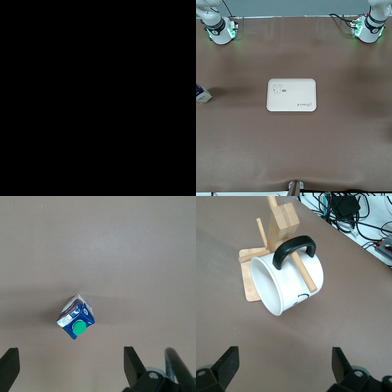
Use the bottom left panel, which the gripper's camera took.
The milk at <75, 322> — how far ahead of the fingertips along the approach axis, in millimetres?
269 mm

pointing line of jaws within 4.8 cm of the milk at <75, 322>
no

